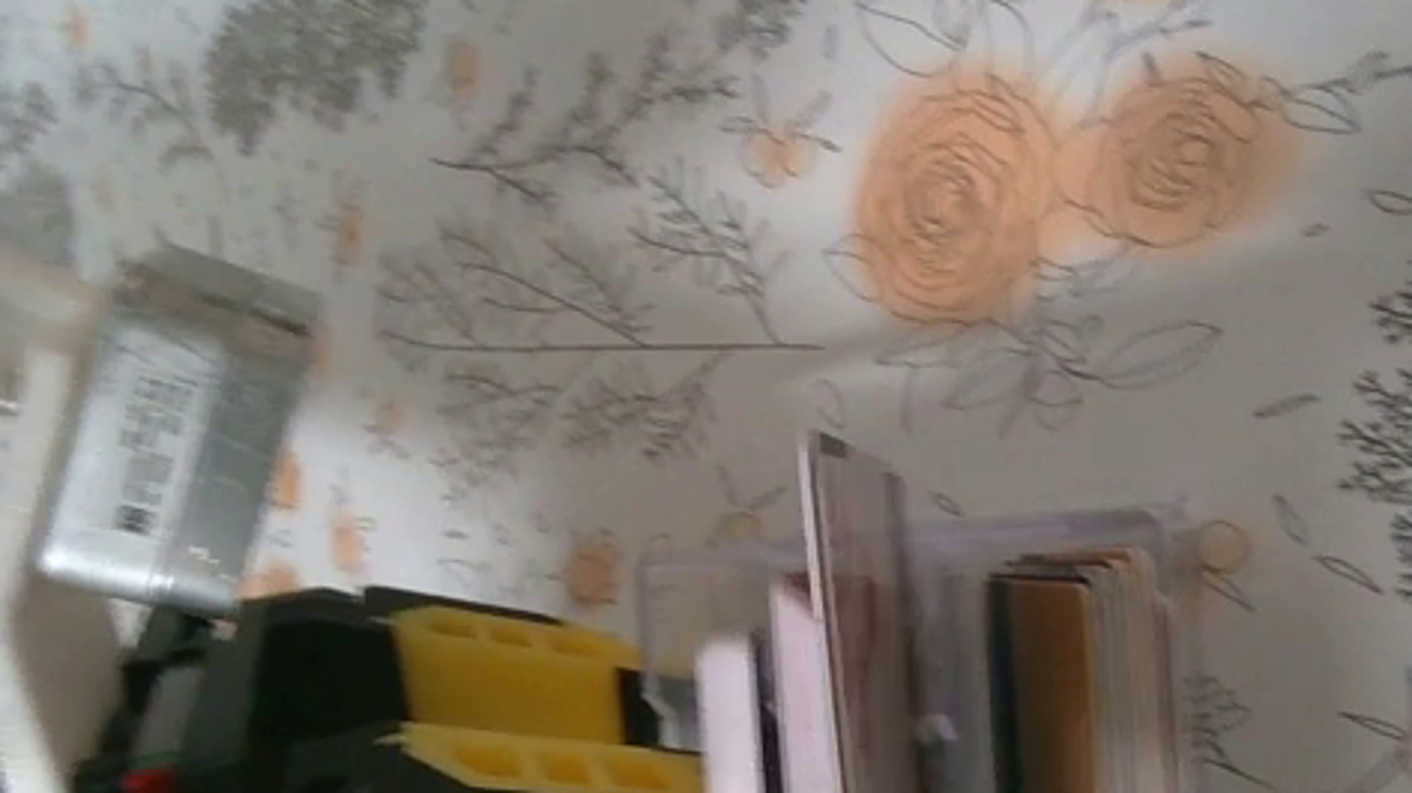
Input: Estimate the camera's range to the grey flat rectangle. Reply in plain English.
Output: From the viewpoint of this photo, the grey flat rectangle is 0.14m away.
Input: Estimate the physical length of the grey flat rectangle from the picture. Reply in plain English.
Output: The maximum extent of the grey flat rectangle is roughly 0.05m.
